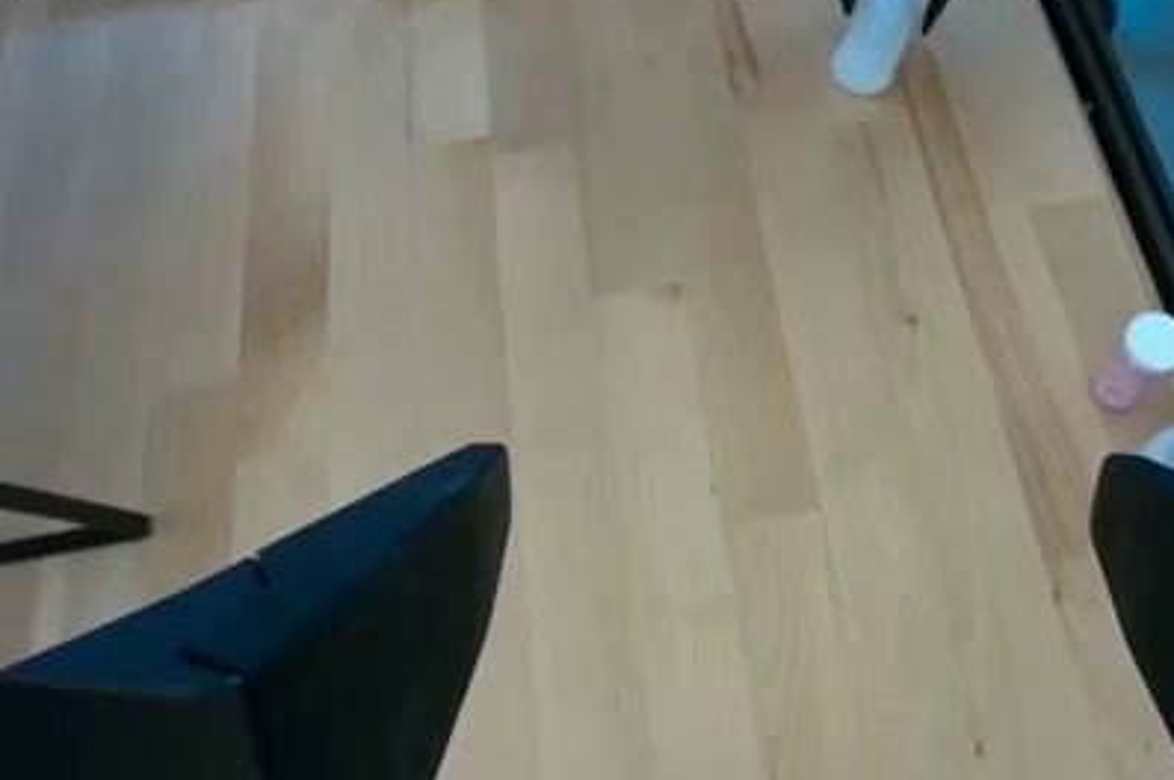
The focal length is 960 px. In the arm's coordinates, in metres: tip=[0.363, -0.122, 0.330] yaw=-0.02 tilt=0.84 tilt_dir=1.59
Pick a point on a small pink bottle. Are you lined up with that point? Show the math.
Small pink bottle: at (1154, 353)
Spot straight below the gripper: (786, 743)
Error right in the picture ≈ 0.160 m
Error up in the picture ≈ 0.145 m
Picture right, in the arm's axes = (cos(yaw), sin(yaw)) = (cos(-0.02), sin(-0.02)) = (1.000, -0.020)
Picture up, in the arm's axes = (-sin(yaw), cos(yaw)) = (0.020, 1.000)
Move = error right · picture right + error up · picture up = 0.160 · (1.000, -0.020) + 0.145 · (0.020, 1.000) = (0.163, 0.142) m
Goal = tip + move = (0.363, -0.122) + (0.163, 0.142) = (0.526, 0.020) m
Distance to move = √(0.163² + 0.142²) = 0.216 m
Lined up (within 0.02 m)? 0.216 ≥ 0.02, so no
